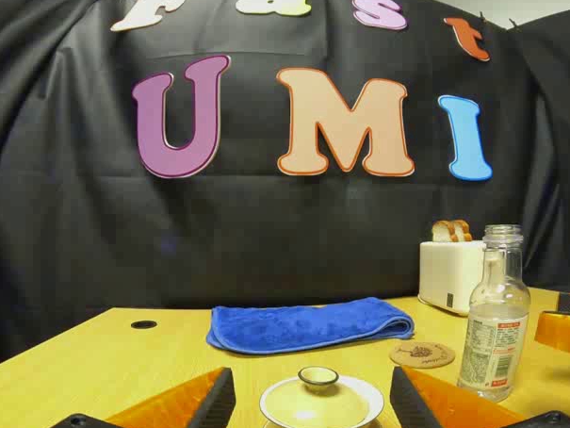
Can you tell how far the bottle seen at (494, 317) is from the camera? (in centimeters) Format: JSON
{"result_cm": 18.6}
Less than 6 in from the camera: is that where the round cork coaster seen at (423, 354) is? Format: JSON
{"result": false}
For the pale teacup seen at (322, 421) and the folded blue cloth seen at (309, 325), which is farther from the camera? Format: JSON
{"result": "folded blue cloth"}
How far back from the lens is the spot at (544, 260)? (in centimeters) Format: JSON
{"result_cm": 60.1}
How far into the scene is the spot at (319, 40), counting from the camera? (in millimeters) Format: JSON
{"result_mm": 714}
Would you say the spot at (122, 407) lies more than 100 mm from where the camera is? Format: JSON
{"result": true}
